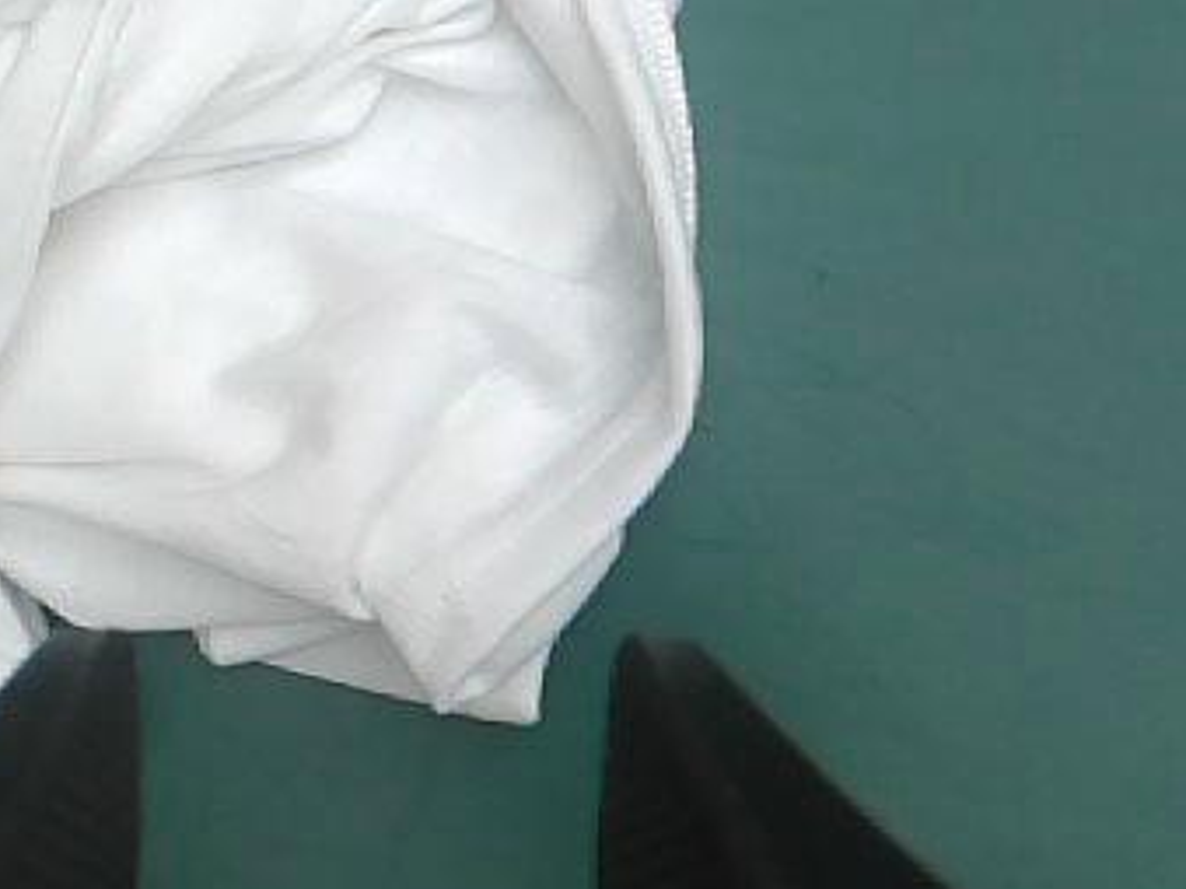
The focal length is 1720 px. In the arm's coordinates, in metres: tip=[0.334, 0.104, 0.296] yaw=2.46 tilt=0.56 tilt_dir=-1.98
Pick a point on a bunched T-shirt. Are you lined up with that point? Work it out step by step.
Bunched T-shirt: at (148, 281)
Where the gripper would land: (527, 665)
Error right in the image ~ -0.075 m
Error up in the image ~ 0.072 m
Image right, in the arm's axes = (cos(yaw), sin(yaw)) = (cos(2.46), sin(2.46)) = (-0.777, 0.630)
Image up, in the arm's axes = (-sin(yaw), cos(yaw)) = (-0.630, -0.777)
Move = error right * image right + error up * image up = -0.075 * (-0.777, 0.630) + 0.072 * (-0.630, -0.777) = (0.013, -0.103) m
Goal = tip + move = (0.334, 0.104) + (0.013, -0.103) = (0.347, 0.001) m
Length of the move = sqrt(0.013**2 + (-0.103)**2) = 0.104 m
Lined up (within 0.02 m)? 0.104 >= 0.02, so no
